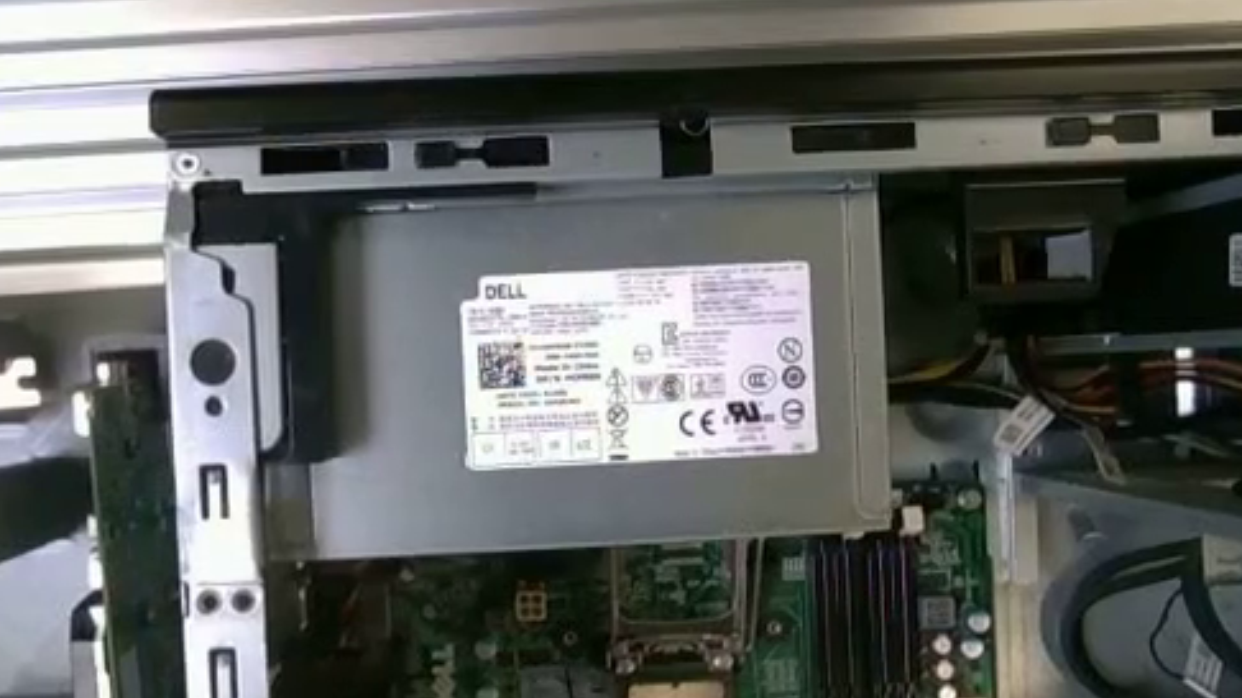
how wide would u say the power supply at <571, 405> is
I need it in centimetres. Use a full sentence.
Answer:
A grasp on the power supply at <571, 405> requires a jaw opening of about 7.7 centimetres.
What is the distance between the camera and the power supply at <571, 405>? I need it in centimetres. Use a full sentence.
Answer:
The power supply at <571, 405> lies at roughly 22.3 centimetres from the camera.
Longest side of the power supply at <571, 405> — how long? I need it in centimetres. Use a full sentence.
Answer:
Judging from the image, the power supply at <571, 405> is about 12.1 centimetres long.
